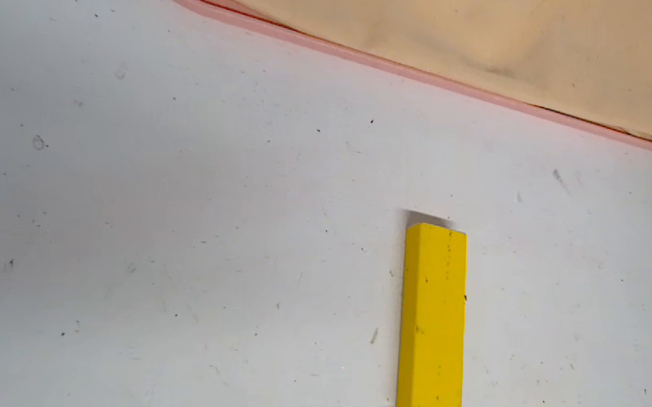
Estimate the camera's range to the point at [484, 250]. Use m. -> 0.308 m
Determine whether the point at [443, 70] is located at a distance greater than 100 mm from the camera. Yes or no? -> yes
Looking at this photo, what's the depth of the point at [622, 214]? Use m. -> 0.361 m
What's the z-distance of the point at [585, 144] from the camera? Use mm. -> 363 mm
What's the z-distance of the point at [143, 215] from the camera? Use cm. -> 24.0 cm
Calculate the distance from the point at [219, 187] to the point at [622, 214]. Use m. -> 0.269 m
